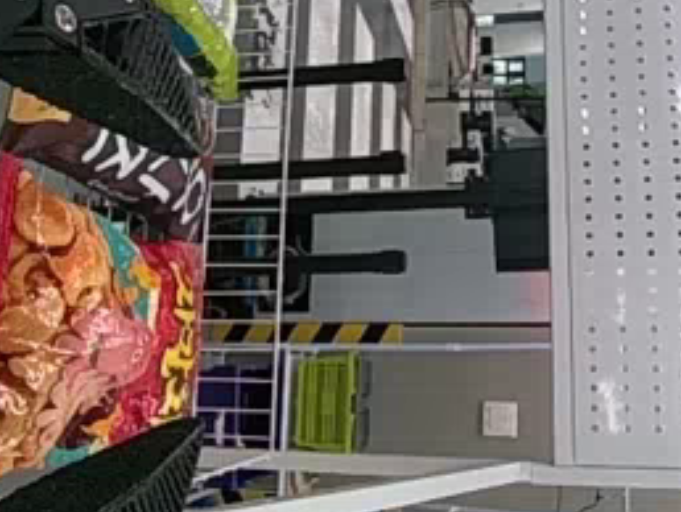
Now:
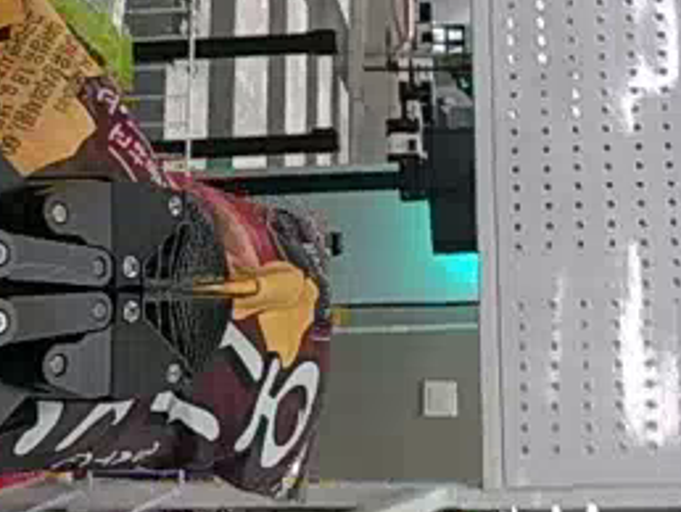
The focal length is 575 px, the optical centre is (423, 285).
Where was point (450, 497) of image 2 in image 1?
[522, 471]
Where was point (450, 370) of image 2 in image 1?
[510, 392]
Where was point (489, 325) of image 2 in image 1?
[560, 310]
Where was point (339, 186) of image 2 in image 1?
[403, 204]
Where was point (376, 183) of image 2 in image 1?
[440, 201]
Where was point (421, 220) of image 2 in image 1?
[484, 237]
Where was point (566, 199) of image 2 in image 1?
[635, 191]
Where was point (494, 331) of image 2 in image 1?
[565, 315]
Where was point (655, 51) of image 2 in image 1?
out of view
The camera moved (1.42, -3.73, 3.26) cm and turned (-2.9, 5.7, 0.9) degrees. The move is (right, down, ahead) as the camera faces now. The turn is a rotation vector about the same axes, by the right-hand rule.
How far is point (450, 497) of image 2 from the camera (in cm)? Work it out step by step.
Same point in image 1: (522, 471)
Lens distortion: small
Without the rotation = (522, 471) rotated by (2.9, -5.7, -0.9) degrees = (465, 436)
Shift in y = 436 - 497 = -61 px
Pixels from centre = 436 - 285 = 151 px
Depth = (focal length * move down - pixels from centre * move ahead) / shift = (575 * (-3.73) - 151 * 3.26) / (-61) = (-2144.75 - 492.26) / (-61) = -2637.01 / (-61) = 43.2 cm
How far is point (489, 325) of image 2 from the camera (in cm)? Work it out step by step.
Same point in image 1: (560, 310)
Lens distortion: small
Without the rotation = (560, 310) rotated by (2.9, -5.7, -0.9) degrees = (501, 279)
Shift in y = 279 - 325 = -46 px
Pixels from centre = 279 - 285 = -6 px
Depth = (focal length * move down - pixels from centre * move ahead) / shift = (575 * (-3.73) - (-6) * 3.26) / (-46) = (-2144.75 - (-19.56)) / (-46) = -2125.19 / (-46) = 46.2 cm
